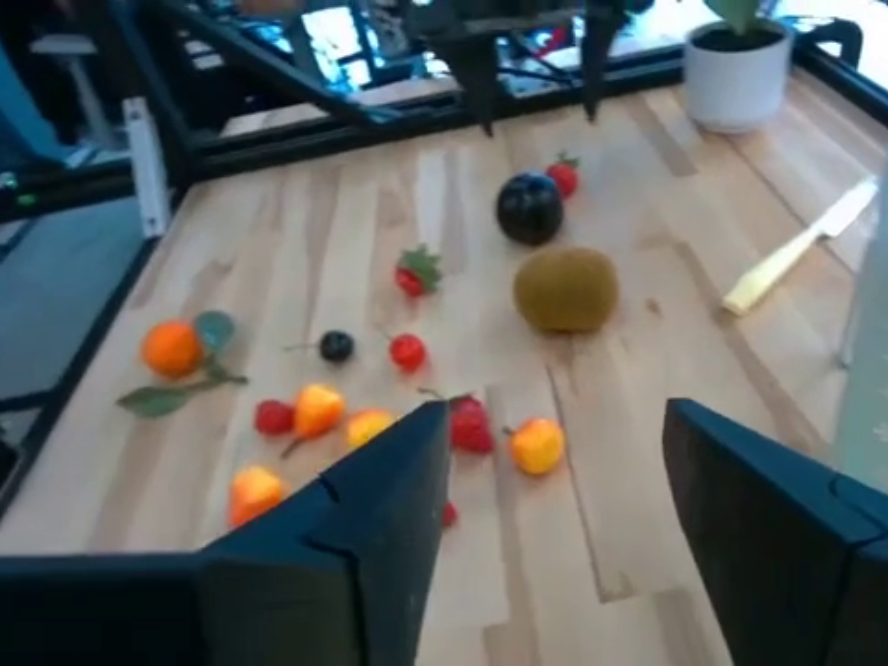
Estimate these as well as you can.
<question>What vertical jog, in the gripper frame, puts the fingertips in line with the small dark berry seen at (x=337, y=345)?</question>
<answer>0.105 m down</answer>
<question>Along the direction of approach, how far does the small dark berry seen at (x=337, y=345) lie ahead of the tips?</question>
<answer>0.300 m</answer>
